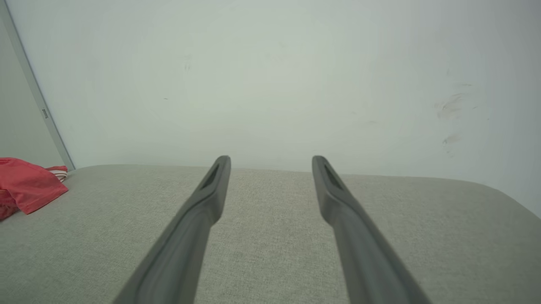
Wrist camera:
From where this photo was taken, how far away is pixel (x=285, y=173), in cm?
49 centimetres.

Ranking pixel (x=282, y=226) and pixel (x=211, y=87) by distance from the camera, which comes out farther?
Pixel (x=211, y=87).

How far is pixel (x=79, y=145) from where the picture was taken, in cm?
89 centimetres.

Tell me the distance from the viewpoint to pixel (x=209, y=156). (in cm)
75 centimetres.

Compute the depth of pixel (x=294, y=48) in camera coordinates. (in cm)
56 centimetres.

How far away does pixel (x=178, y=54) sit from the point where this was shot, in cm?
64 centimetres.

